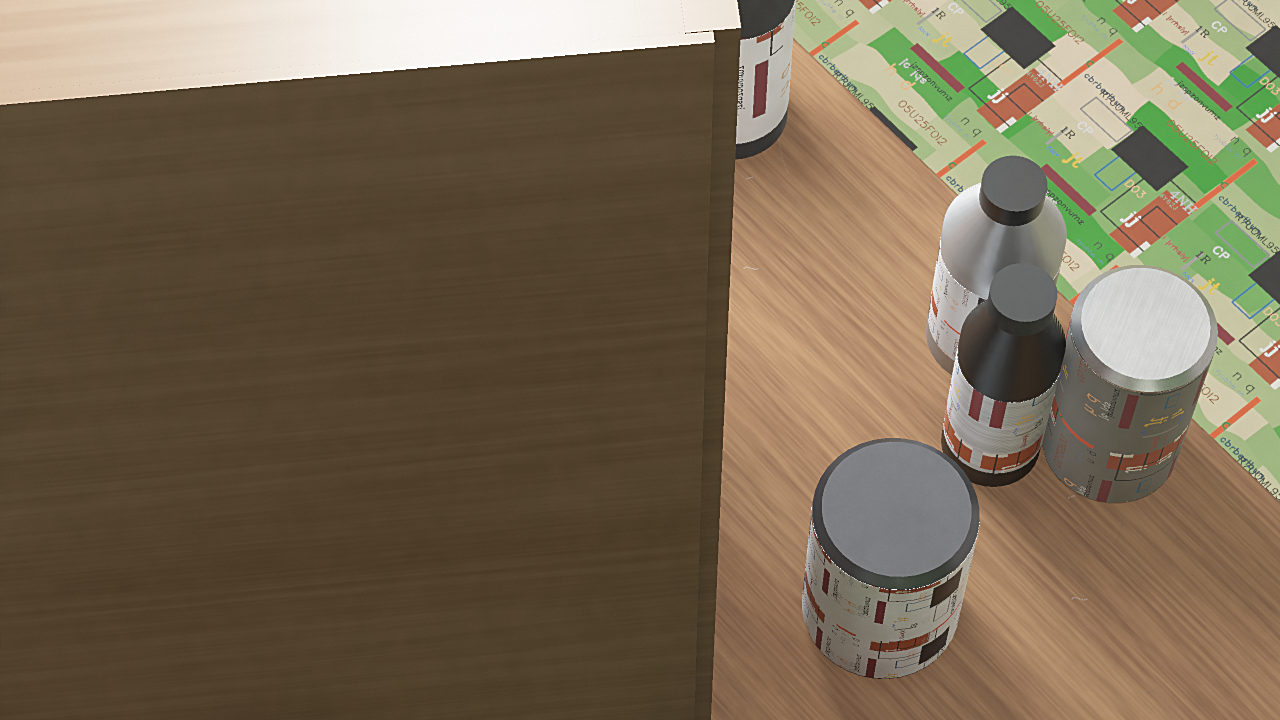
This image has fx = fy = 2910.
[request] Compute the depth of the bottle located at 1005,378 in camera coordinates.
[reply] 4.3 ft
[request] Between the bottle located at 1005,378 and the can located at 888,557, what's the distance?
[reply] 0.4 ft
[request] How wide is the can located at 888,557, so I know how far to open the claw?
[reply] 0.2 ft
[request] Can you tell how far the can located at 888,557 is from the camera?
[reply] 4.2 ft
